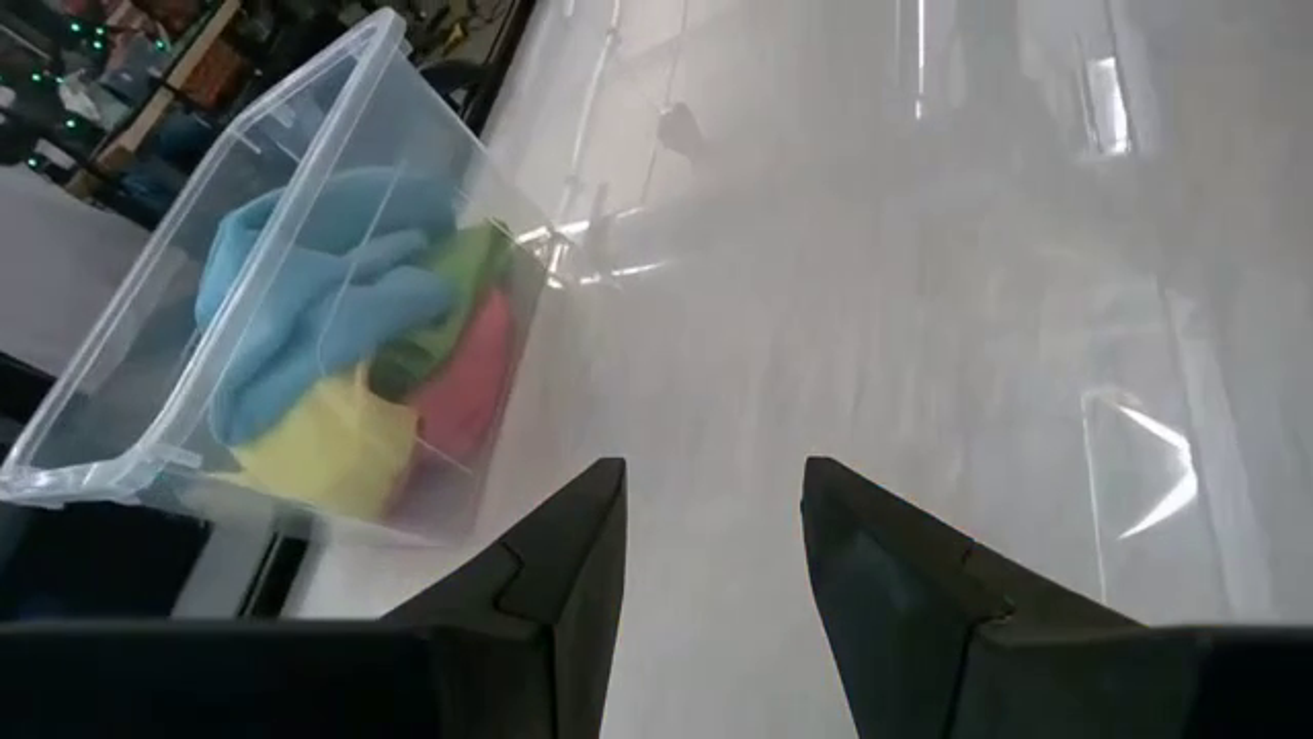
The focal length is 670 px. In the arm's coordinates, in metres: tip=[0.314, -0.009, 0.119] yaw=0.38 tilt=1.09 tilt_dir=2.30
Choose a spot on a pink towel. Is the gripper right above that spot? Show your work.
Pink towel: at (458, 399)
Spot straight below the gripper: (943, 662)
Error right in the image ~ -0.201 m
Error up in the image ~ 0.148 m
Image right, in the arm's axes = (cos(yaw), sin(yaw)) = (cos(0.38), sin(0.38)) = (0.929, 0.371)
Image up, in the arm's axes = (-sin(yaw), cos(yaw)) = (-0.371, 0.929)
Move = error right * image right + error up * image up = -0.201 * (0.929, 0.371) + 0.148 * (-0.371, 0.929) = (-0.242, 0.063) m
Goal = tip + move = (0.314, -0.009) + (-0.242, 0.063) = (0.072, 0.054) m
Length of the move = sqrt((-0.242)**2 + 0.063**2) = 0.250 m
Lined up (within 0.02 m)? 0.250 >= 0.02, so no
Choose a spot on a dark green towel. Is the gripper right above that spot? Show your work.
Dark green towel: at (466, 259)
Spot straight below the gripper: (943, 662)
Error right in the image ~ -0.182 m
Error up in the image ~ 0.217 m
Image right, in the arm's axes = (cos(yaw), sin(yaw)) = (cos(0.38), sin(0.38)) = (0.929, 0.371)
Image up, in the arm's axes = (-sin(yaw), cos(yaw)) = (-0.371, 0.929)
Move = error right * image right + error up * image up = -0.182 * (0.929, 0.371) + 0.217 * (-0.371, 0.929) = (-0.250, 0.134) m
Goal = tip + move = (0.314, -0.009) + (-0.250, 0.134) = (0.064, 0.125) m
Length of the move = sqrt((-0.250)**2 + 0.134**2) = 0.284 m
Lined up (within 0.02 m)? 0.284 >= 0.02, so no
